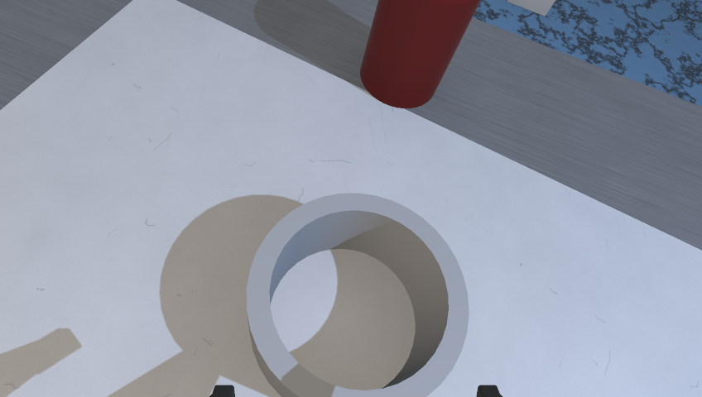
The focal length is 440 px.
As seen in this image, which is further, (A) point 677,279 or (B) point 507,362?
(A) point 677,279

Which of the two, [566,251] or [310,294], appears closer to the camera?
[310,294]

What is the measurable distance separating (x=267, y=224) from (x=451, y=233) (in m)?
0.107

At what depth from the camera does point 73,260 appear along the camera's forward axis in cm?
21.7

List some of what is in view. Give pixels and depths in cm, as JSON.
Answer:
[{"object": "cylinder", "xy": [412, 48], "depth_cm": 25.4}]

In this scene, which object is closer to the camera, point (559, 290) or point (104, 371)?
point (104, 371)

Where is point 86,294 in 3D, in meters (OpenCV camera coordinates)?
(-0.126, 0.046, 0.210)

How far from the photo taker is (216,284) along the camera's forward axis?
0.732 ft

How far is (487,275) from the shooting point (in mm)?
252

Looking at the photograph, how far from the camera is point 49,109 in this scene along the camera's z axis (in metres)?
0.253

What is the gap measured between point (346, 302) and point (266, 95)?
142 millimetres

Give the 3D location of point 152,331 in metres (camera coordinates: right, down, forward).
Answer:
(-0.093, 0.063, 0.208)

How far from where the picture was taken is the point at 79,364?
0.196 meters

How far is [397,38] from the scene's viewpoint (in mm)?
253

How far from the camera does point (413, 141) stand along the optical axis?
0.946 ft

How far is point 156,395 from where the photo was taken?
0.642 feet

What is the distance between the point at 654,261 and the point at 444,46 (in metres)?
0.187

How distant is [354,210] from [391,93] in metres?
0.117
